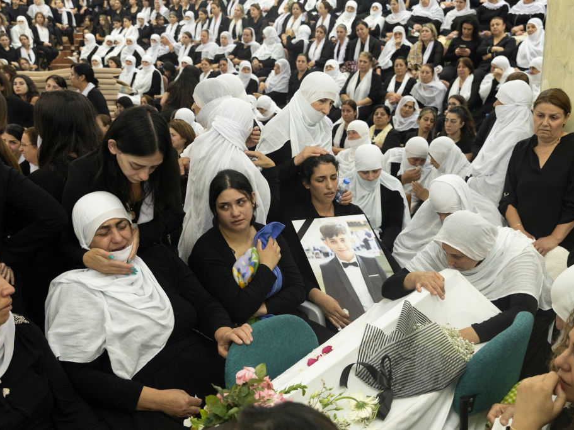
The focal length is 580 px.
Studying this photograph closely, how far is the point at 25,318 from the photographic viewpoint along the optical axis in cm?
206

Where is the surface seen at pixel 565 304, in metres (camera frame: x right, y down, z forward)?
(1.13, 0.36, 2.35)

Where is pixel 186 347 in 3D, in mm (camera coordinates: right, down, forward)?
(-448, 588, 2571)

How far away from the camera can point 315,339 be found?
2473mm

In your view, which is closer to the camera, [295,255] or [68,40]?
[295,255]

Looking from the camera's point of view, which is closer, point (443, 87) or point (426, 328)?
point (426, 328)

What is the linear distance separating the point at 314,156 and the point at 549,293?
160 centimetres

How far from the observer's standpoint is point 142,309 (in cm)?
242

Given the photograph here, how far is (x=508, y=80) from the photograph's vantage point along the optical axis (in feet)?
19.3

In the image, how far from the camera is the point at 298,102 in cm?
433

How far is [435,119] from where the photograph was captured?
6.48 meters

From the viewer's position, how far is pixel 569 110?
3728 millimetres

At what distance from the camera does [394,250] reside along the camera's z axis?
427cm

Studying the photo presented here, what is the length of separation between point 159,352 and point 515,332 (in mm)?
1437

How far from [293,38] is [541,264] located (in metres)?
12.5

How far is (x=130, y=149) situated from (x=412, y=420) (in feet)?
5.36

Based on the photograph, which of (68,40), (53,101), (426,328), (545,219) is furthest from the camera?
(68,40)

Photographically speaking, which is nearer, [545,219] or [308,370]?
[308,370]

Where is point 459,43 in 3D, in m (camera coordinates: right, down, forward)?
(2.82, -2.82, 9.51)

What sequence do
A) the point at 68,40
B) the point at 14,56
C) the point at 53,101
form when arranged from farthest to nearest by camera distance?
1. the point at 68,40
2. the point at 14,56
3. the point at 53,101

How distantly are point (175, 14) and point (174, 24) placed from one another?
0.76 metres

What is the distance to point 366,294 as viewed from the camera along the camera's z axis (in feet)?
11.0

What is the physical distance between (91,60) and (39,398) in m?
15.2
